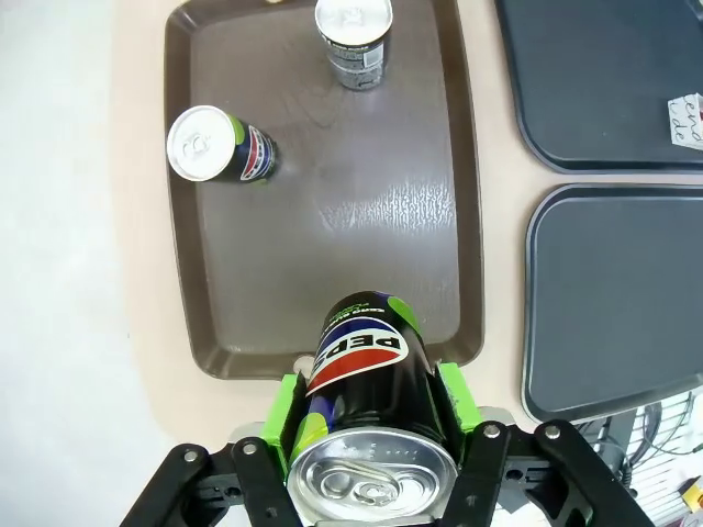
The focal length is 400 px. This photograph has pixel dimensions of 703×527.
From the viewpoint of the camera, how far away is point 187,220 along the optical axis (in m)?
0.358

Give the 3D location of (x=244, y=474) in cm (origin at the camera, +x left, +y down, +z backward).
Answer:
(2.8, 4.7, -8.6)

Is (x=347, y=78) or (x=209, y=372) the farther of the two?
(x=209, y=372)

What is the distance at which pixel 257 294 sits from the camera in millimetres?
383

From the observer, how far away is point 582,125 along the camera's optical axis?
339 millimetres

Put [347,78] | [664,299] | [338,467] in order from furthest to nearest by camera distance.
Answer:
[664,299]
[347,78]
[338,467]

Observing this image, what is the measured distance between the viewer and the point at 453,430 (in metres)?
0.107

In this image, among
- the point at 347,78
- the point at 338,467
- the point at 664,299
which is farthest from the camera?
the point at 664,299

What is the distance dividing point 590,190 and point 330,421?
37.6 cm

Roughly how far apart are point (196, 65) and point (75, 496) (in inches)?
26.86

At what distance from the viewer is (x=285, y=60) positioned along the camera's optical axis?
1.092 ft

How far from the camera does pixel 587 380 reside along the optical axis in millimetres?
400

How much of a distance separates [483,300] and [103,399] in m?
0.470

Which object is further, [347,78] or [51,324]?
[51,324]

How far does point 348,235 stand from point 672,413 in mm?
730

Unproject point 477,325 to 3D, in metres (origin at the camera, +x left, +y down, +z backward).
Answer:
(-0.113, 0.040, -0.368)

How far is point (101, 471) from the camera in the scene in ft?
1.498

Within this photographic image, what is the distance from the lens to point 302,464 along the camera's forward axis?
98mm

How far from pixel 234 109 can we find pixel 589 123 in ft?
1.169

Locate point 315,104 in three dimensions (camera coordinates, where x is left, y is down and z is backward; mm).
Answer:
(40, -166, -342)

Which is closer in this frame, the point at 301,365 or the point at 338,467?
the point at 338,467

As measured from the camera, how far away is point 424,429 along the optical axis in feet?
0.329

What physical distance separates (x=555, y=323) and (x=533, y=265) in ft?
0.231
